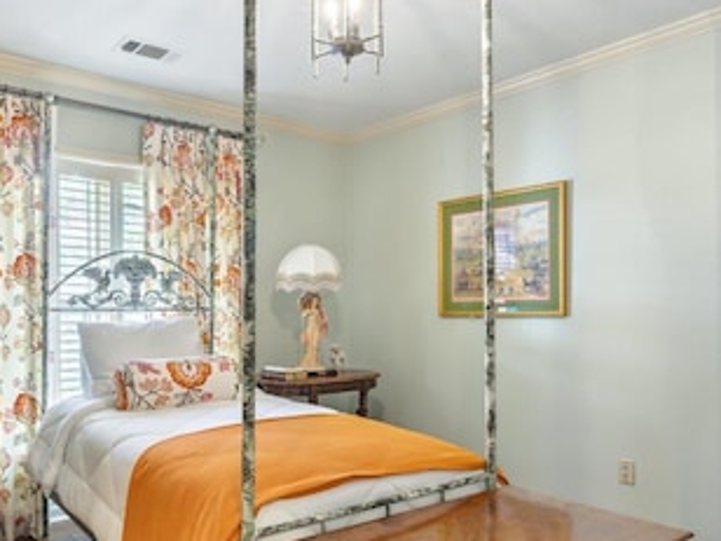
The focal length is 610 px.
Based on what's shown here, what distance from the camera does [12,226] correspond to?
9.83 feet

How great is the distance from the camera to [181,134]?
375 cm

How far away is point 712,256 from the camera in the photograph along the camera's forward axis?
3.23 meters

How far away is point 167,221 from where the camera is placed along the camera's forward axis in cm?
364

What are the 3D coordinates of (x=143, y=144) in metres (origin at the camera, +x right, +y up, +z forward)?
(-1.33, 0.76, 3.61)

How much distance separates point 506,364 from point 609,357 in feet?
1.92

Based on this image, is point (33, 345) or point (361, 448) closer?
point (361, 448)

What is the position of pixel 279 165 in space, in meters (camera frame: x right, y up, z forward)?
(-0.62, 0.74, 4.47)

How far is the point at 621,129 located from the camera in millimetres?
3568

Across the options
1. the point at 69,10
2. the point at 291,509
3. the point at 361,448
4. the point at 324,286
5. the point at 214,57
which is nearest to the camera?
the point at 291,509

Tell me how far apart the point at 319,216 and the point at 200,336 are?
4.81 feet

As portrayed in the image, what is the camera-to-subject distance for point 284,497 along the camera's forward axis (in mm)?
1577

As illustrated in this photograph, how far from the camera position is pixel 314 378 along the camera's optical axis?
12.6 feet

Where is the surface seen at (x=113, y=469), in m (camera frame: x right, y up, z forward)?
(-0.91, -0.73, 2.03)

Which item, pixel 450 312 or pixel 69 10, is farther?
pixel 450 312

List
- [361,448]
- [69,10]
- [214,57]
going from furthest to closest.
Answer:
1. [214,57]
2. [69,10]
3. [361,448]

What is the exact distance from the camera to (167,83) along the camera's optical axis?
3.62 m

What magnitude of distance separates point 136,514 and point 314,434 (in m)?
0.75

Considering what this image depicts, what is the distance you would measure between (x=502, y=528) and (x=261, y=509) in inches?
26.5

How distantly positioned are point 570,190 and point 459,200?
2.24 feet

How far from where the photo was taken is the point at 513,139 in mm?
3962

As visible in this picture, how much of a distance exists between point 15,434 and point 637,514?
10.7 feet

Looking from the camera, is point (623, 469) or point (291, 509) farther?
point (623, 469)
